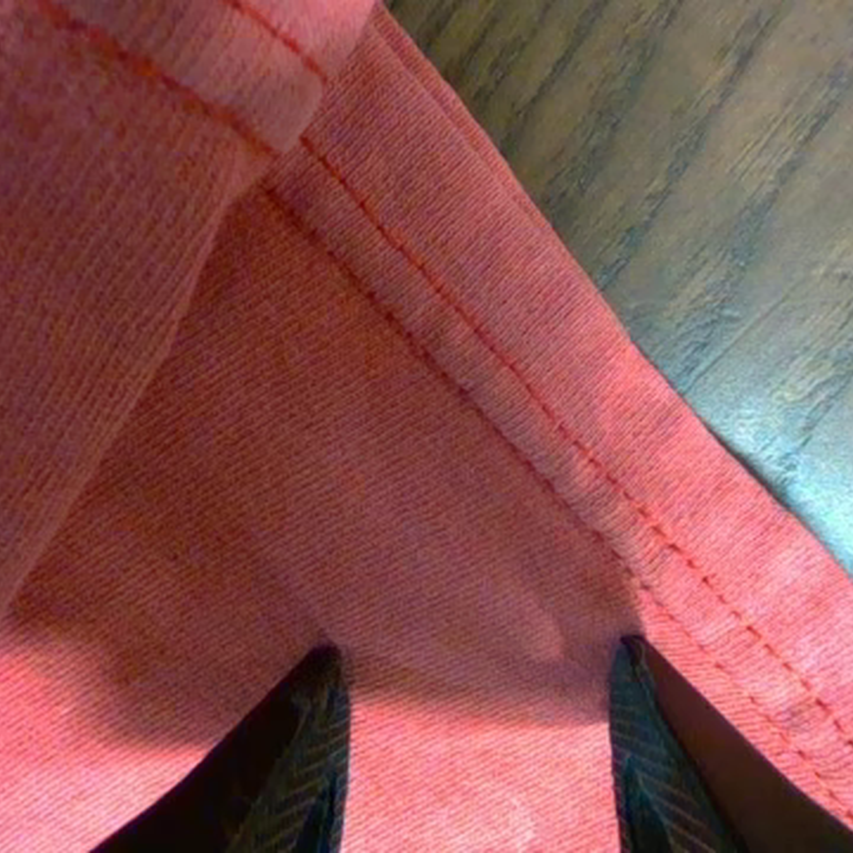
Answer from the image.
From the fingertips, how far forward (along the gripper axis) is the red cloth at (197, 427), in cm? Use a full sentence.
The axial distance from the jaws to the red cloth at (197, 427) is 0.6 centimetres.
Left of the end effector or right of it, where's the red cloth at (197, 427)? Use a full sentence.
Aligning the TCP with the red cloth at (197, 427) requires a shift to the left.
